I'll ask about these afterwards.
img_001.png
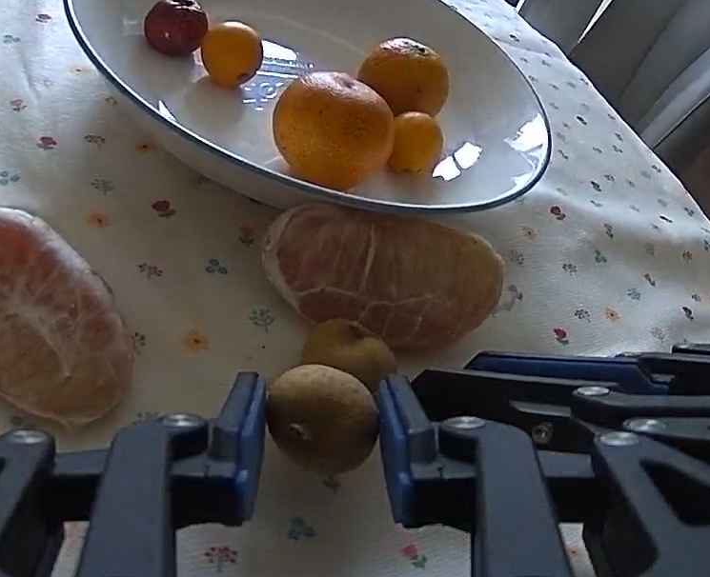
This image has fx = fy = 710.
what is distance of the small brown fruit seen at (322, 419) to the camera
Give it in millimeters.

139

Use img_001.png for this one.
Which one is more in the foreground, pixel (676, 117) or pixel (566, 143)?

pixel (566, 143)

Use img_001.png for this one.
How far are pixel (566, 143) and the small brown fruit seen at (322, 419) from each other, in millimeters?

287

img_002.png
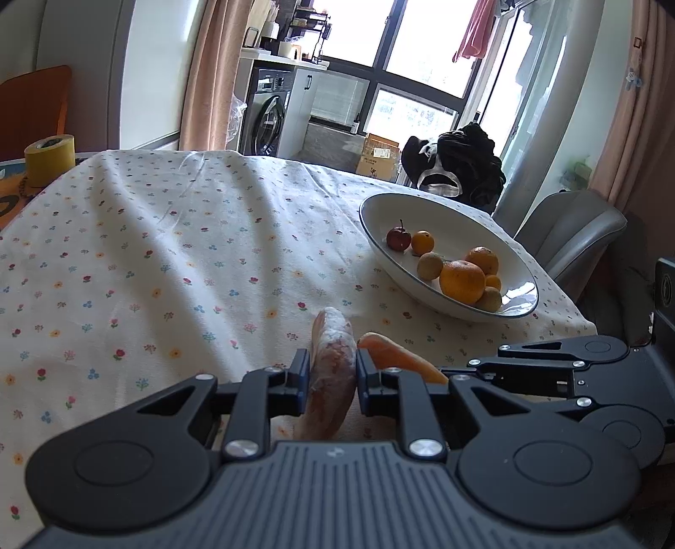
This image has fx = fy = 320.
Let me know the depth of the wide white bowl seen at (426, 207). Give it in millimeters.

376

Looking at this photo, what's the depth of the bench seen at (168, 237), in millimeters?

242

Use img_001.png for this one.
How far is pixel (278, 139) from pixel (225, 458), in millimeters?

155

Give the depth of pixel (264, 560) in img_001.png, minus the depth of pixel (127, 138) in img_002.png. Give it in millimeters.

-555

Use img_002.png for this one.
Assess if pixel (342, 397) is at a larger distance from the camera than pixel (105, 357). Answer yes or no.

No.

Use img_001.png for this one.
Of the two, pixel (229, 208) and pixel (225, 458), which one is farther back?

pixel (229, 208)

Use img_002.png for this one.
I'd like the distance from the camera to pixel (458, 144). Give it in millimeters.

1106

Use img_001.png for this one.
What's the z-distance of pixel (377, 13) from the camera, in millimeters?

344

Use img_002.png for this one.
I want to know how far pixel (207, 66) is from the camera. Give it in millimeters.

874

